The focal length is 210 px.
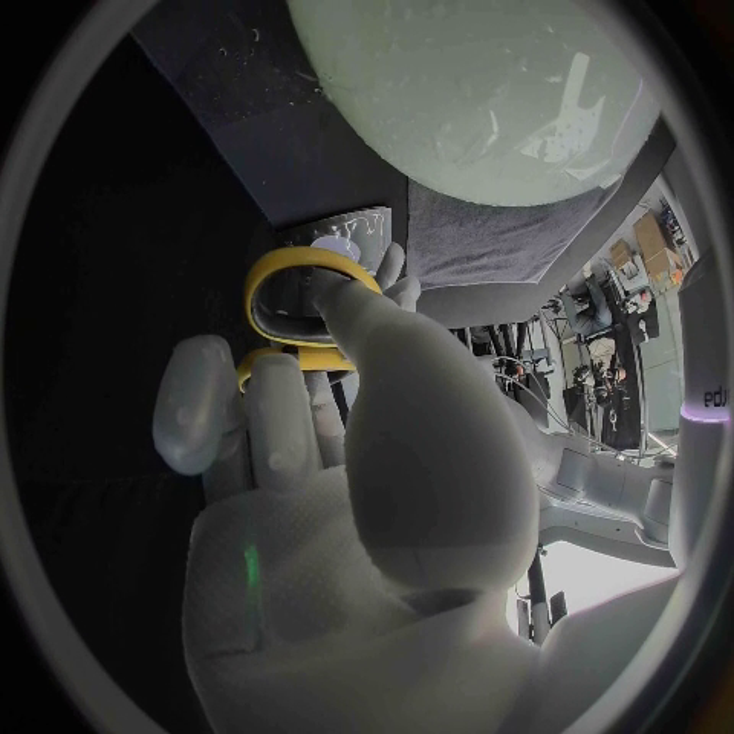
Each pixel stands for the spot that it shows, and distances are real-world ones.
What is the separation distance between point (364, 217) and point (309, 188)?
0.07m

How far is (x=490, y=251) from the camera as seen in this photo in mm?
281

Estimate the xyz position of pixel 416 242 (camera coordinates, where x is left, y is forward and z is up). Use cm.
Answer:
(-8.2, 28.0, 14.7)

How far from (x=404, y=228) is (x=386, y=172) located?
0.276ft

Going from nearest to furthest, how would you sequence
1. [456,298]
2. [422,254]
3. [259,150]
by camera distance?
[259,150] → [422,254] → [456,298]

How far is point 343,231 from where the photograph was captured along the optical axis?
248 mm

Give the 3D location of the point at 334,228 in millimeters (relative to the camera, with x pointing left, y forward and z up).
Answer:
(35, 241, 141)

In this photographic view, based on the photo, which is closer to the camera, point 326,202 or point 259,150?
point 259,150

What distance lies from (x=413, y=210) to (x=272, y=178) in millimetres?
170

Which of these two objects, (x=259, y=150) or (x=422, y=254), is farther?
(x=422, y=254)

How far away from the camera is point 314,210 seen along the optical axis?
0.723 feet

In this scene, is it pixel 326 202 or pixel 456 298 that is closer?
pixel 326 202

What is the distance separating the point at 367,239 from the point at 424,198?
0.292 feet

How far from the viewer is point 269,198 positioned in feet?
0.65

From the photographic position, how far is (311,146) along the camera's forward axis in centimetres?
15.2

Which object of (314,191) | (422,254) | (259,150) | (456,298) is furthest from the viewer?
(456,298)

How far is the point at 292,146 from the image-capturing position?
149 mm

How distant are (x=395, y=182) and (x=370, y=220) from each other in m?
0.05

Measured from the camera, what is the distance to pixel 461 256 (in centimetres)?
29.6

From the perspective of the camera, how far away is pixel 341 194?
8.13 inches

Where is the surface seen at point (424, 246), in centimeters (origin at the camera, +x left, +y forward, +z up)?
(-9.6, 28.6, 14.5)

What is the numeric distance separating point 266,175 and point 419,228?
0.20 m

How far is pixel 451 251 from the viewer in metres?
0.29
